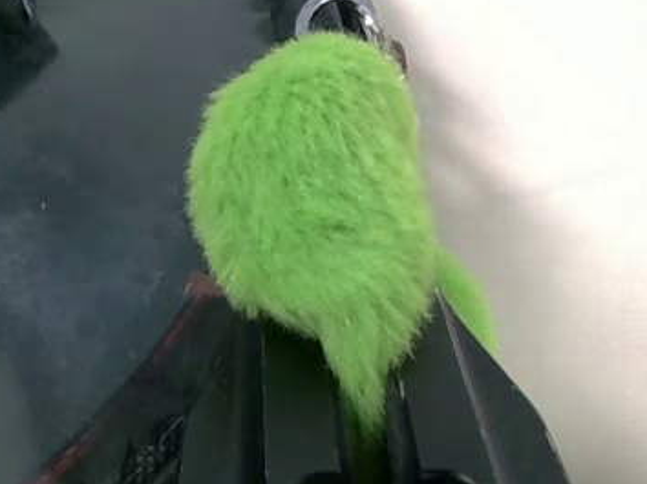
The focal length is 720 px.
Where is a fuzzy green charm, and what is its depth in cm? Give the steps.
Location: (309, 199)
Endpoints: (265, 56), (385, 393)
Apparent span = sqrt((385 - 265)**2 + (393 - 56)**2) = 358 px
Real span ~ 3.6 cm
Distance = focal length * real span / apparent span = 720 * 3.6 / 358 = 7.2 cm
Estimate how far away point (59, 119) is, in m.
0.120
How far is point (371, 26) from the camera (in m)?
0.125
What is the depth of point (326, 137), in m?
0.070
